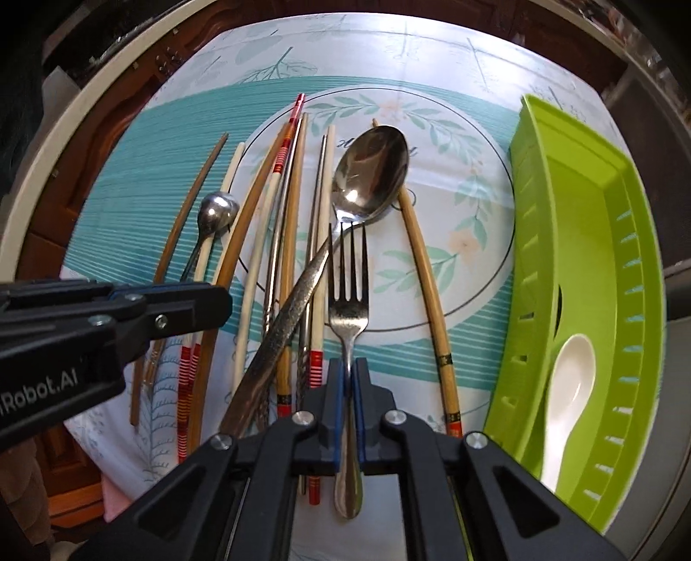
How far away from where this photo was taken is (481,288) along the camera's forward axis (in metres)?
0.133

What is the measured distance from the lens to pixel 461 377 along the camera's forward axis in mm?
125

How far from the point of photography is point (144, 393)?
0.456 ft

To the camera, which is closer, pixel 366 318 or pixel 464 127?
pixel 366 318

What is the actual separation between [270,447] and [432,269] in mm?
116

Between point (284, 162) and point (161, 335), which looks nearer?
point (161, 335)

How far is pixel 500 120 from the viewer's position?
156 millimetres

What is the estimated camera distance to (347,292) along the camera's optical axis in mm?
137

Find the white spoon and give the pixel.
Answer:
(566, 397)

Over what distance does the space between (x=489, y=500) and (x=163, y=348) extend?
0.186 m

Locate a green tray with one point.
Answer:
(575, 241)

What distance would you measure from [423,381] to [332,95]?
0.727 feet

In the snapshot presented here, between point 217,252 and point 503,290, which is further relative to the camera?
point 217,252

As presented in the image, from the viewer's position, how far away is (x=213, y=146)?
6.81 inches

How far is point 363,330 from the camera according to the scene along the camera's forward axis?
0.132 m

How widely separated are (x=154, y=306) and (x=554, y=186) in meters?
0.246

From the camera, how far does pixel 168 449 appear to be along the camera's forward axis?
130 millimetres

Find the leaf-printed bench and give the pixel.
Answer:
[432,65]

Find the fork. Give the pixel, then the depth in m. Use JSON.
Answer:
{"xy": [348, 302], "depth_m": 0.134}

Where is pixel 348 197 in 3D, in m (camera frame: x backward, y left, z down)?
(-0.137, -0.001, -0.055)

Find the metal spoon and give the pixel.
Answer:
[559, 309]

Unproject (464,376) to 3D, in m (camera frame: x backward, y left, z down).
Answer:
(-0.125, -0.062, 0.042)
